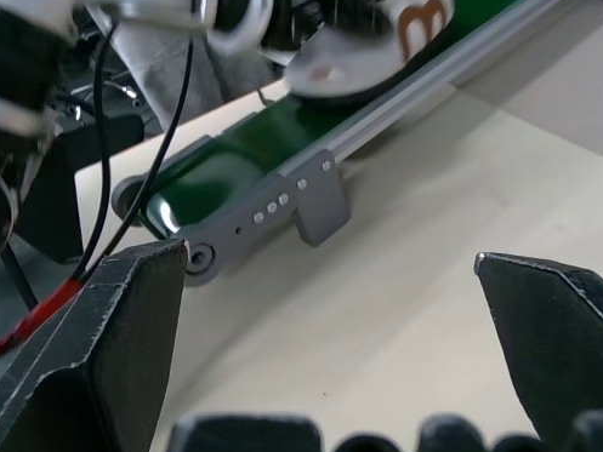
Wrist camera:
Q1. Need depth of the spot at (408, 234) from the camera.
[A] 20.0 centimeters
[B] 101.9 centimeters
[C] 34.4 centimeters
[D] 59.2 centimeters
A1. [C] 34.4 centimeters

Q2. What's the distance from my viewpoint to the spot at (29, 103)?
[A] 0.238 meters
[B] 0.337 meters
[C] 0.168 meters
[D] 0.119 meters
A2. [A] 0.238 meters

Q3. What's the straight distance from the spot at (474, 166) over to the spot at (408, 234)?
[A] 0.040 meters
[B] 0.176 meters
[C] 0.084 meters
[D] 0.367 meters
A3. [C] 0.084 meters

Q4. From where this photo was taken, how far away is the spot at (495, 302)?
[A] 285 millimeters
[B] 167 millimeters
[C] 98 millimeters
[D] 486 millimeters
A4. [C] 98 millimeters

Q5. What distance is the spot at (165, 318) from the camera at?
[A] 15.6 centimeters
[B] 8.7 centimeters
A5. [B] 8.7 centimeters

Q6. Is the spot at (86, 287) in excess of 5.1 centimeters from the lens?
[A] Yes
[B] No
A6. [A] Yes

